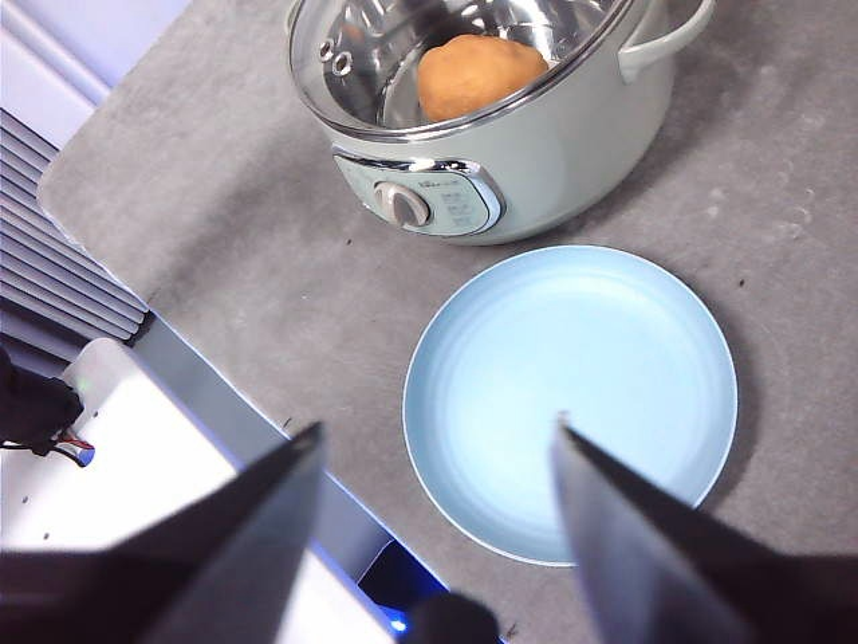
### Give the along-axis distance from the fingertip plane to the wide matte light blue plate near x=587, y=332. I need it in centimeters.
Roughly 24.8 centimeters ahead of the tips.

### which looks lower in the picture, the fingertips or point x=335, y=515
Point x=335, y=515 is lower in the picture.

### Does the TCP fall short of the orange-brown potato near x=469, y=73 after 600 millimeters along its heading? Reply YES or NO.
NO

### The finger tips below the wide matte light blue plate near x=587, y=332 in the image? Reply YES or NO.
YES.

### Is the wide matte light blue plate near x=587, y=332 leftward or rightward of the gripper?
Looks like right.

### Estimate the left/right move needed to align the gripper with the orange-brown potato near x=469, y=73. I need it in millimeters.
Approximately 20 millimeters to the right.

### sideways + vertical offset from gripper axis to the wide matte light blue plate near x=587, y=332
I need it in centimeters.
It's 9.7 centimeters to the right and 7.7 centimeters down in the gripper's frame.

